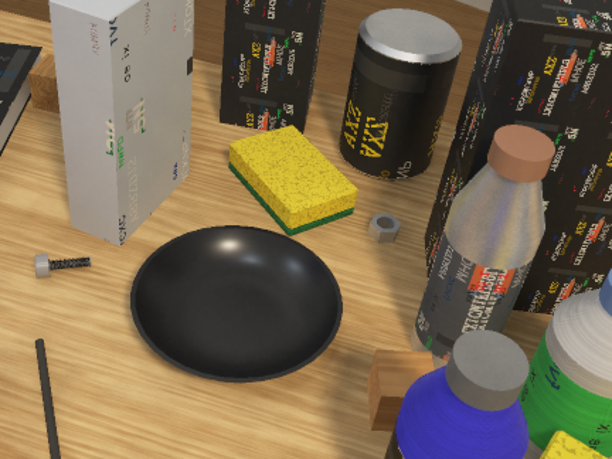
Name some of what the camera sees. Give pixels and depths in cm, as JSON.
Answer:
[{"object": "sponge", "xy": [292, 180], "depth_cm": 55.8}, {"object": "box", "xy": [125, 88], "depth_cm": 45.6}, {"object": "bottle", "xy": [486, 244], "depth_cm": 40.4}]

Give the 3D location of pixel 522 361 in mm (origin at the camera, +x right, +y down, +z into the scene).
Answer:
(84, 52, 314)

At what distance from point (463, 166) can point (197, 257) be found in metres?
0.17

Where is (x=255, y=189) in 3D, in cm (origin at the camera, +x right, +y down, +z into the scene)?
(-3.6, -2.9, 57.0)

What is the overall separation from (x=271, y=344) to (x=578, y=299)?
17.6 centimetres

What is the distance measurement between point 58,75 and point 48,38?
28.0cm

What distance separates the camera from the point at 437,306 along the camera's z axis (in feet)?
1.47

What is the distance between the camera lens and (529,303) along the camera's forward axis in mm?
518

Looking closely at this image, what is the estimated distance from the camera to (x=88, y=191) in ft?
1.65

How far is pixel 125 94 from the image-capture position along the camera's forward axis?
45.8 cm

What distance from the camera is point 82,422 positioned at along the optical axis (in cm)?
42.5

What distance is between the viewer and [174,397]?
1.454 feet

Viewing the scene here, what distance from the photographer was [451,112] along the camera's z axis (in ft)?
7.37

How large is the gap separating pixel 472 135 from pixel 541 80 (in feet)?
0.19

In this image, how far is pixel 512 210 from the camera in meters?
0.40
